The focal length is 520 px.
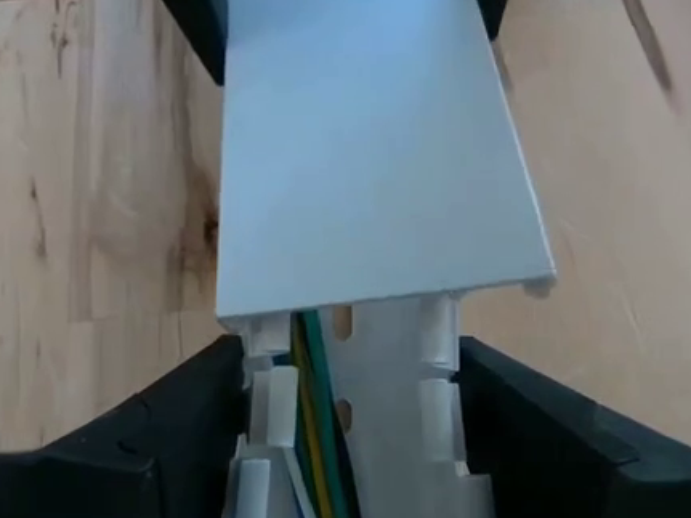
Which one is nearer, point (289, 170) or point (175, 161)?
point (289, 170)

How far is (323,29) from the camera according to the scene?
96 millimetres

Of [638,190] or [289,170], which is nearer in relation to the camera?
[289,170]

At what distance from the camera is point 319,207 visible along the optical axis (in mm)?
80

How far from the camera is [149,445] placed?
5.8 cm

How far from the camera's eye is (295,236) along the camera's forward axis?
0.258ft

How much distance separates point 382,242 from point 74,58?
0.430 ft

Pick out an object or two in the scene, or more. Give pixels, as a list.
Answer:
- cables (318, 440)
- slotted white channel (398, 408)

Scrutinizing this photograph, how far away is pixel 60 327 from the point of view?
4.93 inches

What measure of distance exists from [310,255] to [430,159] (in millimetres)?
25

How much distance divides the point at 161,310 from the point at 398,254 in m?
0.08

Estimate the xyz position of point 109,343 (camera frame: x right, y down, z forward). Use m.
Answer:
(-0.059, 0.021, 0.125)

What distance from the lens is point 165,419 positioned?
6.5 cm

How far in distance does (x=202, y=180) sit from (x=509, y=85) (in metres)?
0.09

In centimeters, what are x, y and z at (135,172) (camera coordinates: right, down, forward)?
(-5.9, -2.4, 14.1)

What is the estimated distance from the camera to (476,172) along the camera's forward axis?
3.28 inches

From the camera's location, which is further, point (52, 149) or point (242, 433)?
point (52, 149)

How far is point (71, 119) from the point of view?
0.15 meters
